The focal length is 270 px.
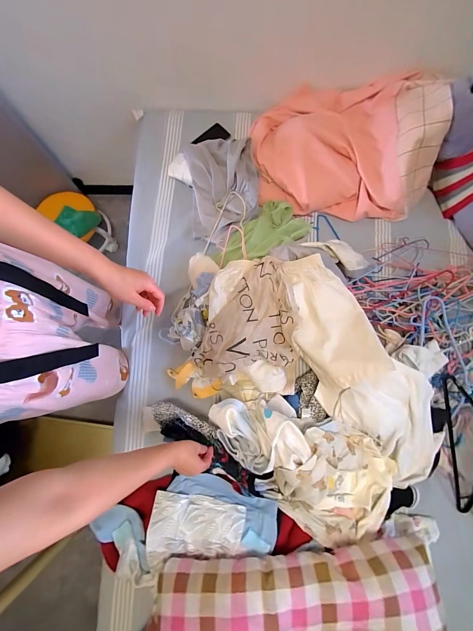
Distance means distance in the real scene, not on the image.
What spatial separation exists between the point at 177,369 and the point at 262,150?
2.359 ft

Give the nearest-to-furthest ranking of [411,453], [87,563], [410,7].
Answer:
1. [410,7]
2. [411,453]
3. [87,563]

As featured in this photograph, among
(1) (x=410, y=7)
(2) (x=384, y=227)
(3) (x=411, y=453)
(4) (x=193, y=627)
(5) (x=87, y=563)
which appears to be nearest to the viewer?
(1) (x=410, y=7)

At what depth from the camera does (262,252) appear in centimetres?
80.8

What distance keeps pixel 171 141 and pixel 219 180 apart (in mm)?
207

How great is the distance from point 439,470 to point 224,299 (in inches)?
28.32

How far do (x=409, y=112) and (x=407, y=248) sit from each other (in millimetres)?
382

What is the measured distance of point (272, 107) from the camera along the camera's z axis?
894 millimetres

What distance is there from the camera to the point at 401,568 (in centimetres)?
56.4

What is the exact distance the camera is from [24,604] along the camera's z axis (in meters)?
1.091

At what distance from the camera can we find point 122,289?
1.472ft

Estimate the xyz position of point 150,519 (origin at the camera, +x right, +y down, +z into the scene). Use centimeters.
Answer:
(-20.0, 47.5, 63.4)

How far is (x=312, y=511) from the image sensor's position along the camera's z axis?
65.7 cm

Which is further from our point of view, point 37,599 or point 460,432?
point 37,599

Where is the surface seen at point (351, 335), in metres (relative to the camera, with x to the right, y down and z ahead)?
(0.295, 0.050, 0.699)

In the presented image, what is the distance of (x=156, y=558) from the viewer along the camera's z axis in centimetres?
62.2

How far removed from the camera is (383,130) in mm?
811

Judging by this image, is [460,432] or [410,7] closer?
[410,7]

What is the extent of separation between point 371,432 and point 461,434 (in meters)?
0.257

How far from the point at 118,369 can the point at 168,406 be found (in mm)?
171

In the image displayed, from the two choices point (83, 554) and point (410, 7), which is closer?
point (410, 7)

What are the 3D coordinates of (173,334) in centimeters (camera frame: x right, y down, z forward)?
(-18.1, 5.4, 77.4)

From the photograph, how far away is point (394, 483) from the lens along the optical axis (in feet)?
2.178
